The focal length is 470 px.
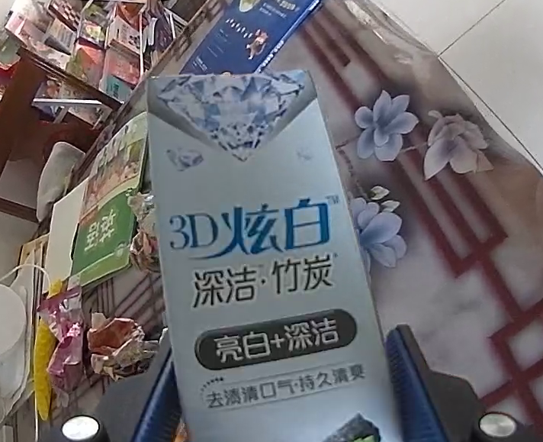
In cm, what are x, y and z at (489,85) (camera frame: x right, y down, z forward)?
(58.4, -36.5, 112.7)

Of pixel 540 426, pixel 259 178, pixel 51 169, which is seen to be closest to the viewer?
pixel 259 178

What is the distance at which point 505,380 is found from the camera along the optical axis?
0.728 ft

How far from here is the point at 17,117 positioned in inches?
41.95

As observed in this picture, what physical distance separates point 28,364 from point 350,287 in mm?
762

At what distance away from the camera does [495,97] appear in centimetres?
110.7

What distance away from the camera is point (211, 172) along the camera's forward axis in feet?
0.372

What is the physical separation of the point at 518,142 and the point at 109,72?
48.28 inches

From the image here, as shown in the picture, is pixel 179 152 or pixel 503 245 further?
pixel 503 245

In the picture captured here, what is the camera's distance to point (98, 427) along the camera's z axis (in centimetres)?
7.6

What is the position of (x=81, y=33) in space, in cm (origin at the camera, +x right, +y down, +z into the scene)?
(-71.6, -70.0, 156.2)

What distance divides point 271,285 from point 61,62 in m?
1.616

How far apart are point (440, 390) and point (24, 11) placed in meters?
1.951

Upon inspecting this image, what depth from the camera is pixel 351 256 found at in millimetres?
111

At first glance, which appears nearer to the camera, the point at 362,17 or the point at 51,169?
the point at 362,17

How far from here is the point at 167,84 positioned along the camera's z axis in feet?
0.395

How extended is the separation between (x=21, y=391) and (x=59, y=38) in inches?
51.18

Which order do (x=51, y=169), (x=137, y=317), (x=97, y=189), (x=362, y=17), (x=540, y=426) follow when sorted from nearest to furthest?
(x=540, y=426)
(x=362, y=17)
(x=137, y=317)
(x=97, y=189)
(x=51, y=169)

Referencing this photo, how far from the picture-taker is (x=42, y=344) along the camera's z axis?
25.96 inches

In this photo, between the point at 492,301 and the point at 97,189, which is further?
the point at 97,189

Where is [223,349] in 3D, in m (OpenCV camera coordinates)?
(-0.010, 0.028, 0.099)

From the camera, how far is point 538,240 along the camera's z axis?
238mm

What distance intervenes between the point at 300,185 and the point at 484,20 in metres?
1.390
